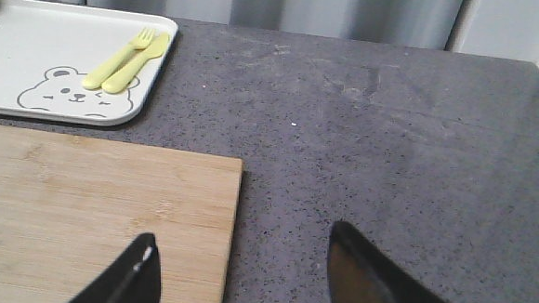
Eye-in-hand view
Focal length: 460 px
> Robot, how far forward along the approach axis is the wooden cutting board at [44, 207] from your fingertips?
19.6 centimeters
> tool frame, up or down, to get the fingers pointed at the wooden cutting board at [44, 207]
down
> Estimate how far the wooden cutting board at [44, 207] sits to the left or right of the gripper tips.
left 14.6 centimeters
